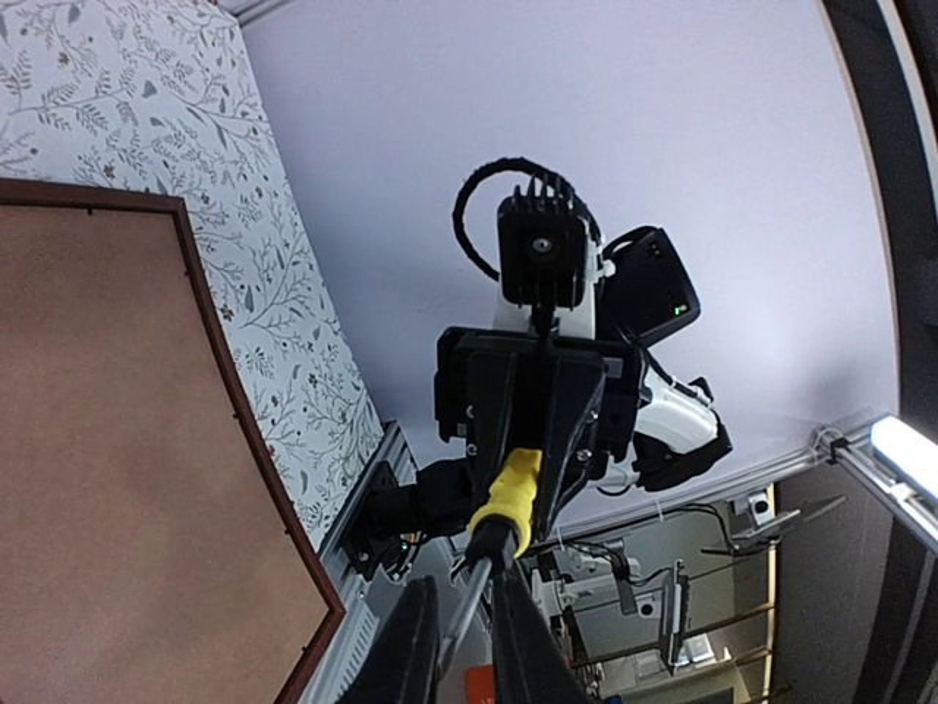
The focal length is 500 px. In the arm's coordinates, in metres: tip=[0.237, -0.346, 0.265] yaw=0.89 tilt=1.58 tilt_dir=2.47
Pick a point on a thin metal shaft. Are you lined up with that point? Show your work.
Thin metal shaft: at (458, 627)
Going straight down, the gripper lands: left of the picture
Error right in the picture: about -0.012 m (measured parallel to the ground, though from here the point appears right of the landing spot)
Error up in the picture: about -0.015 m
Picture right, in the arm's axes = (cos(yaw), sin(yaw)) = (cos(0.89), sin(0.89)) = (0.629, 0.777)
Picture up, in the arm's axes = (-sin(yaw), cos(yaw)) = (-0.777, 0.629)
Move = error right * picture right + error up * picture up = -0.012 * (0.629, 0.777) + (-0.015) * (-0.777, 0.629) = (0.004, -0.019) m
Goal = tip + move = (0.237, -0.346) + (0.004, -0.019) = (0.241, -0.365) m
Distance to move = sqrt(0.004^2 + (-0.019)^2) = 0.019 m
Lined up (within 0.02 m)? 0.019 < 0.02, so yes
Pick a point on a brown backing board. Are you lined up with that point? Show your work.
Brown backing board: at (157, 583)
Going straight down, the gripper lands: left of the picture
Error right in the picture: about 0.084 m
Error up in the picture: about 0.108 m
Picture right, in the arm's axes = (cos(yaw), sin(yaw)) = (cos(0.89), sin(0.89)) = (0.629, 0.777)
Picture up, in the arm's axes = (-sin(yaw), cos(yaw)) = (-0.777, 0.629)
Move = error right * picture right + error up * picture up = 0.084 * (0.629, 0.777) + 0.108 * (-0.777, 0.629) = (-0.031, 0.133) m
Goal = tip + move = (0.237, -0.346) + (-0.031, 0.133) = (0.206, -0.213) m
Distance to move = sqrt((-0.031)^2 + 0.133^2) = 0.137 m
Lined up (within 0.02 m)? 0.137 >= 0.02, so no
